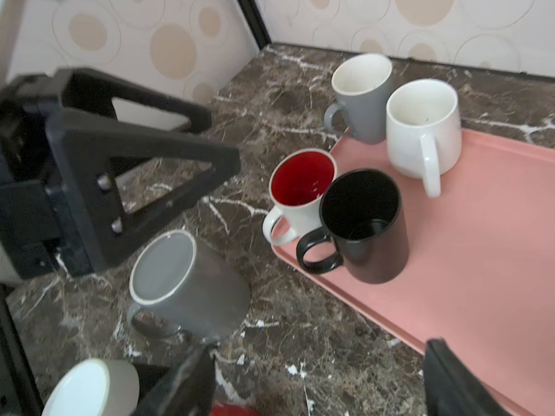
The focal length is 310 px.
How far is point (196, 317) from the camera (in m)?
0.323
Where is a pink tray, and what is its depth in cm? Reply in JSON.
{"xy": [541, 272], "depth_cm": 30.6}
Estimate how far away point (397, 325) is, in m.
0.318
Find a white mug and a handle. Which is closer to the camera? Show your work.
White mug: at (424, 139), depth ≈ 34.9 cm
Handle: at (316, 236), depth ≈ 31.3 cm
Comparison: 31.3 < 34.9
Closer: handle
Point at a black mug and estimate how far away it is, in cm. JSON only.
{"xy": [359, 211], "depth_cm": 37.0}
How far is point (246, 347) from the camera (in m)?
0.354
